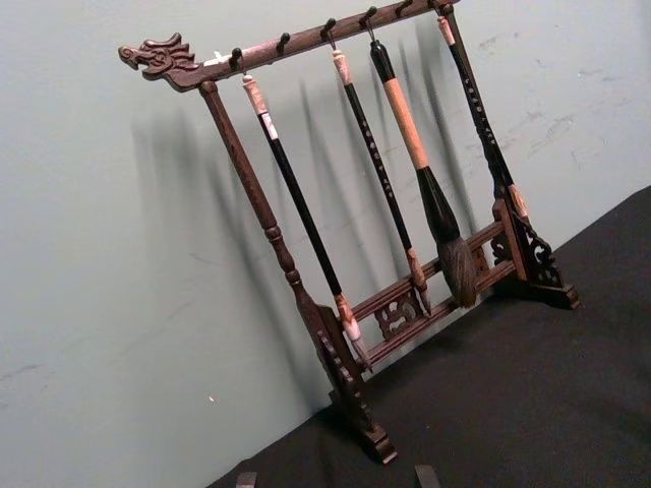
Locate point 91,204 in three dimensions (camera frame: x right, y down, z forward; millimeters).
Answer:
(-244, -34, 411)

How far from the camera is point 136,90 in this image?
42.5cm

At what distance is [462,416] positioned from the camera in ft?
1.270

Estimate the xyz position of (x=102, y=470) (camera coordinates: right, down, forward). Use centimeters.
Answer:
(-23.2, 24.0, 41.0)

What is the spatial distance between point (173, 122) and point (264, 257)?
180mm

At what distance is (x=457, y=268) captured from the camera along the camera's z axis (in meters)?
0.407

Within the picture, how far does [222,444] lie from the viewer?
0.447 meters

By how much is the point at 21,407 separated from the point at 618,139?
888mm

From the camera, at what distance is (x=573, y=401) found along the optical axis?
363 millimetres

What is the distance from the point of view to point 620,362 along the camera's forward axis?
38.1cm

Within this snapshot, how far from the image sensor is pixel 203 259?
44.2 centimetres

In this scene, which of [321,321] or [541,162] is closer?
[321,321]

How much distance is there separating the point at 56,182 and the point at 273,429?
357mm

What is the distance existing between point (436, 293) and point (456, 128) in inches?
9.04

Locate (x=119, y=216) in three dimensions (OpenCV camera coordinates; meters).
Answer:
(-0.218, -0.023, 0.418)

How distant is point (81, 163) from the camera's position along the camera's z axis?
0.408 m

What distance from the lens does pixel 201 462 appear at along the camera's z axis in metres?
0.440

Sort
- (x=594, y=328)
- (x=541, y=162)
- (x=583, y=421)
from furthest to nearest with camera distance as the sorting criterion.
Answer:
(x=541, y=162), (x=594, y=328), (x=583, y=421)

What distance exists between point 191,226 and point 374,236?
219 millimetres

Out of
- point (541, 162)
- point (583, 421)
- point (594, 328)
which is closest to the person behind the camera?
point (583, 421)

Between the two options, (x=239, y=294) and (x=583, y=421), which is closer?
(x=583, y=421)
